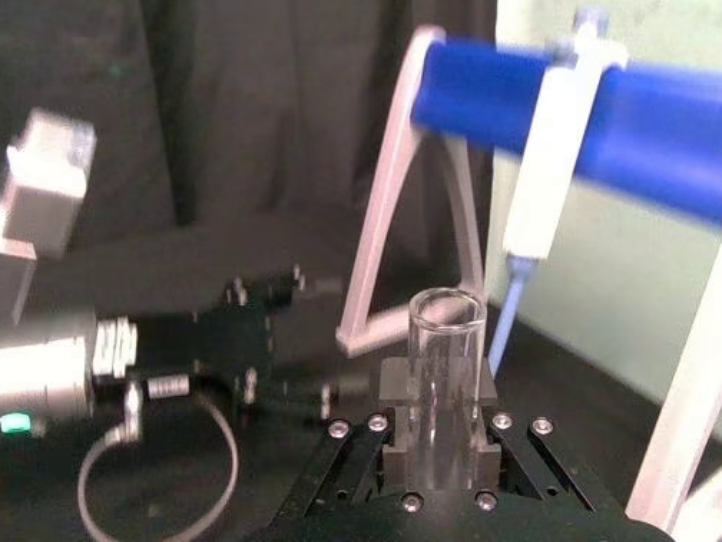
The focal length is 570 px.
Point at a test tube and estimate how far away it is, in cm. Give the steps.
Position in the image: (441, 341)
Opposite edges: (408, 388), (478, 391)
Size in the image = sqrt((478 - 408)**2 + (391 - 388)**2) = 70 px
True size ~ 1.7 cm
Distance = focal length * true size / size in the image = 570 * 1.7 / 70 = 13.8 cm
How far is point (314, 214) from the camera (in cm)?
77.8
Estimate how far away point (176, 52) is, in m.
0.667
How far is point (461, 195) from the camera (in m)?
0.529
